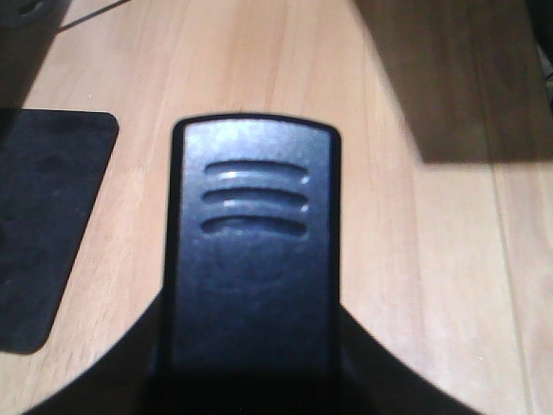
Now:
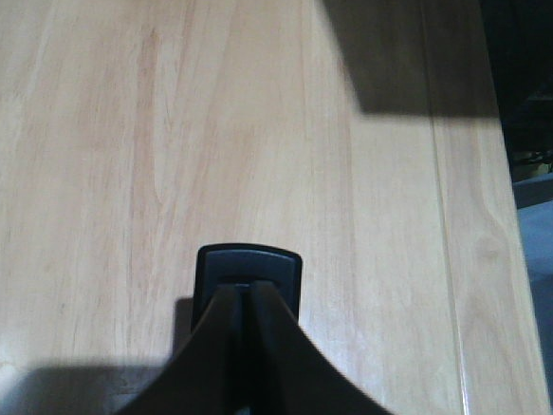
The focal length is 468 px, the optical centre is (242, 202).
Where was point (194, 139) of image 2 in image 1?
hidden
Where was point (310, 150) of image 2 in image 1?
[377, 199]
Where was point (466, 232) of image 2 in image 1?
[530, 268]
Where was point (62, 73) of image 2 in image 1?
hidden
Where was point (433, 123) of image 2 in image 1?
[493, 170]
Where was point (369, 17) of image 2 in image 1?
[429, 79]
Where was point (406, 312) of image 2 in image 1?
[472, 343]
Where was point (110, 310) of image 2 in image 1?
hidden
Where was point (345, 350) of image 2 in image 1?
hidden
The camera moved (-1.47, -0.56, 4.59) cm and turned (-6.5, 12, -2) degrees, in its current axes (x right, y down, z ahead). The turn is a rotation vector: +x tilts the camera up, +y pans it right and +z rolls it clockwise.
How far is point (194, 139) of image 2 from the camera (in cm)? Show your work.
Same point in image 1: hidden, so can't triangulate
Depth ≈ 25.7 cm
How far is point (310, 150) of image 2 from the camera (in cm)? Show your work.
Same point in image 1: (377, 199)
Lens distortion: small
With the camera's turn undone = (377, 199) rotated by (6.5, -12, 2) degrees = (277, 149)
Shift in x = 277 - 310 = -33 px
Pixels from centre = 277 - 242 = 35 px
Depth = (focal length × move right - pixels from centre × move ahead) / shift = (468 × (-1.47) - 35 × 4.59) / (-33) = (-687.96 - 160.65) / (-33) = -848.61 / (-33) = 25.7 cm
